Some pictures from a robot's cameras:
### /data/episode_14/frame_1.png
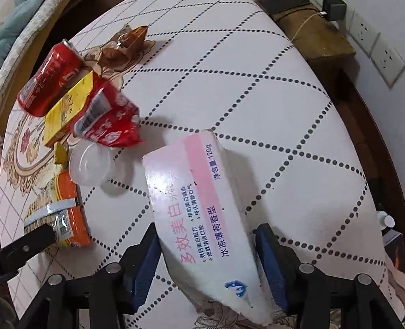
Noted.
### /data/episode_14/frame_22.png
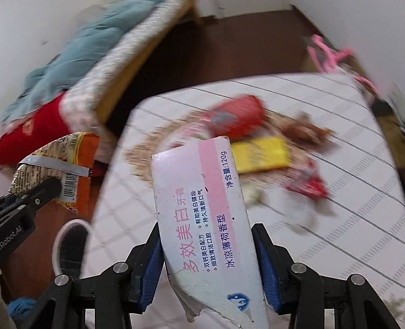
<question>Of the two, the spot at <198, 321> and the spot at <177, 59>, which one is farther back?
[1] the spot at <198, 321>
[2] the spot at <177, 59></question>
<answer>2</answer>
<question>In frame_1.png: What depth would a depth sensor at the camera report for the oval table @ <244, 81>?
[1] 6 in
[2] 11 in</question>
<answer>1</answer>
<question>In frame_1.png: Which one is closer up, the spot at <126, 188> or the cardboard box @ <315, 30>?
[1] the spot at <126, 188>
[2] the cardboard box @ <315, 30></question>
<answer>1</answer>
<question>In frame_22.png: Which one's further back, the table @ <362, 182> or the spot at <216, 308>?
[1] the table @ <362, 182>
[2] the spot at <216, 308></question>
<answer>1</answer>
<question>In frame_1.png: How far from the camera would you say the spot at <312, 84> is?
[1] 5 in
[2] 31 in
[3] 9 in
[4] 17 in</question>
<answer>1</answer>
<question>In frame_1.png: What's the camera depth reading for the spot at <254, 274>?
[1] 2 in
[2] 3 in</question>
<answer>2</answer>
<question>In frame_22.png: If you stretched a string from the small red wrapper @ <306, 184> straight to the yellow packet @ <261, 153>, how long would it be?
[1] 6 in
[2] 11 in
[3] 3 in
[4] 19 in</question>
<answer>3</answer>
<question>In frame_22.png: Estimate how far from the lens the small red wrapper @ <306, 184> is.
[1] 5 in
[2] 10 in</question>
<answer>2</answer>
